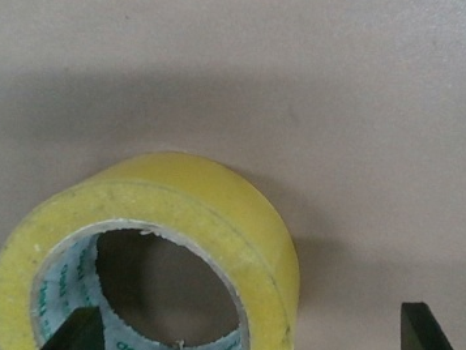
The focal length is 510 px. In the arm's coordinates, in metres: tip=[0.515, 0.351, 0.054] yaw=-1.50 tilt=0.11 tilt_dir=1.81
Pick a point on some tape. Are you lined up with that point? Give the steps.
Tape: at (244, 246)
Going straight down, the gripper lands at: (253, 313)
Gap right in the picture ≈ -0.002 m
Gap up in the picture ≈ 0.023 m
Picture right, in the arm's axes = (cos(yaw), sin(yaw)) = (cos(-1.50), sin(-1.50)) = (0.071, -0.997)
Picture up, in the arm's axes = (-sin(yaw), cos(yaw)) = (0.997, 0.071)
Move = gap right × picture right + gap up × picture up = -0.002 × (0.071, -0.997) + 0.023 × (0.997, 0.071) = (0.023, 0.004) m
Goal = tip + move = (0.515, 0.351) + (0.023, 0.004) = (0.538, 0.355) m
Length of the move = √(0.023² + 0.004²) = 0.023 m
Lined up (within 0.02 m)? 0.023 ≥ 0.02, so no
